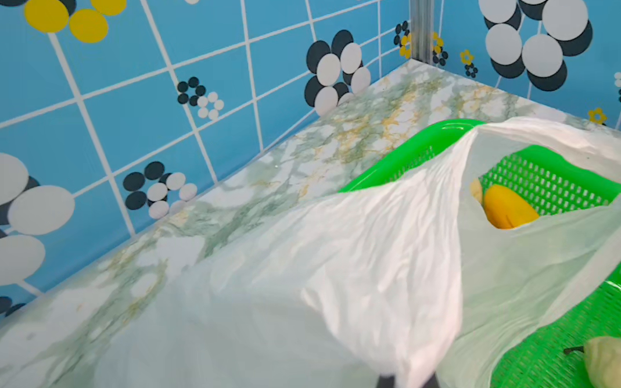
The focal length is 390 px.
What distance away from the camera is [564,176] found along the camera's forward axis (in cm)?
37.4

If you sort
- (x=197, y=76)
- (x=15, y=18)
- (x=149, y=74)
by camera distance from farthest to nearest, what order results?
(x=197, y=76)
(x=149, y=74)
(x=15, y=18)

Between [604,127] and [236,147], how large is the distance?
59.2 centimetres

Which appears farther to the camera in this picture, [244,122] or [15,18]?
[244,122]

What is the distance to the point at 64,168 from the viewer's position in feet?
1.684

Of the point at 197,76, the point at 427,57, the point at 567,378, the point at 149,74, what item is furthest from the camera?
the point at 427,57

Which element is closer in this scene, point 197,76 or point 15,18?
point 15,18

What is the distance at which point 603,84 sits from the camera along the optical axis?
0.557m

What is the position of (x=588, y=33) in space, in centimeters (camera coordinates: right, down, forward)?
(45.4, -24.5, 53.5)

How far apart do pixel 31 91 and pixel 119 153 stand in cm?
10.5

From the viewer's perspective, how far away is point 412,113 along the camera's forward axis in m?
0.650

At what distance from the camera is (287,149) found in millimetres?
639

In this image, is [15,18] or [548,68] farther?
[548,68]

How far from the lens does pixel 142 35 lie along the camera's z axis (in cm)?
49.5

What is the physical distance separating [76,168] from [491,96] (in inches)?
24.16

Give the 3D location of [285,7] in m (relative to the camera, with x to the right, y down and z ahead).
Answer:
(-0.034, -0.266, 0.588)

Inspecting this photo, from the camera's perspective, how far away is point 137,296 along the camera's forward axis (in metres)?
0.502

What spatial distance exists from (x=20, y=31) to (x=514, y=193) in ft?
1.749

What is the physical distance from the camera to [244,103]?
2.022 feet

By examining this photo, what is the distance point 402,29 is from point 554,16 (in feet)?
0.992

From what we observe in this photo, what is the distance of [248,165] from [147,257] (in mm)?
173

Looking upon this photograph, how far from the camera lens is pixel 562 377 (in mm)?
334

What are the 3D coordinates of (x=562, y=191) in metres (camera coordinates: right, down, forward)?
(0.276, -0.001, 0.382)
